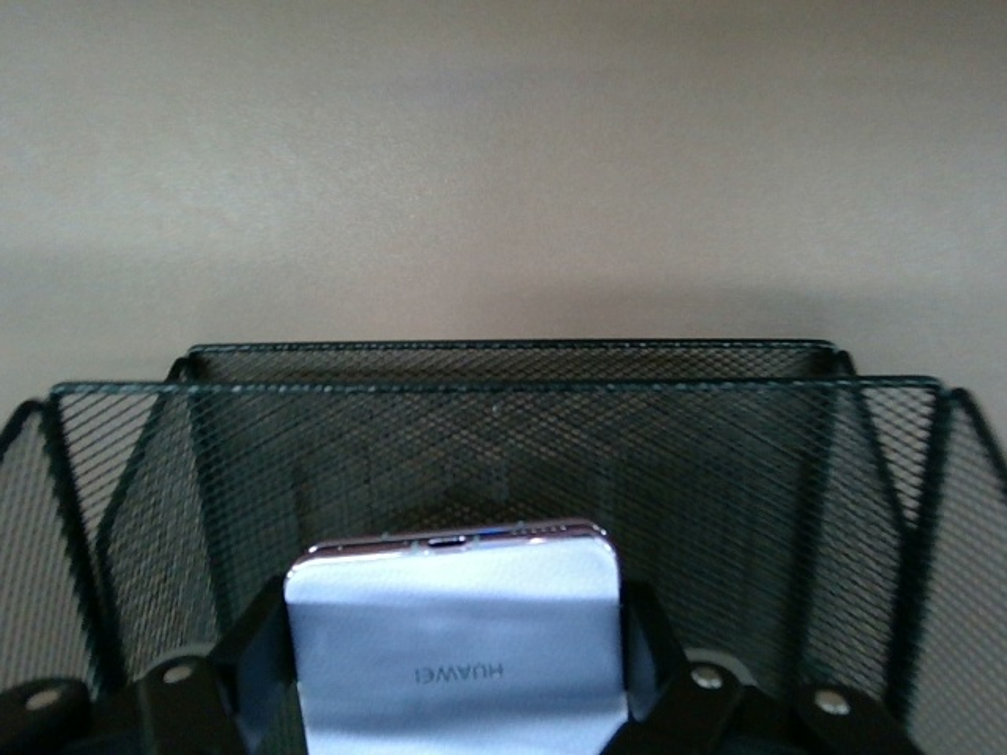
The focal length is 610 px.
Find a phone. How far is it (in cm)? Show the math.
Pixel: (457, 631)
Edges: (295, 656), (622, 636)
Apparent size = √((622 - 295)² + (656 - 636)²) = 328 px
True size ≈ 7.3 cm
Depth = focal length × true size / apparent size = 610 × 7.3 / 328 = 13.6 cm
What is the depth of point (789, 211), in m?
0.21
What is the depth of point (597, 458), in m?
0.23
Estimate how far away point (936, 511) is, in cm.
17.2
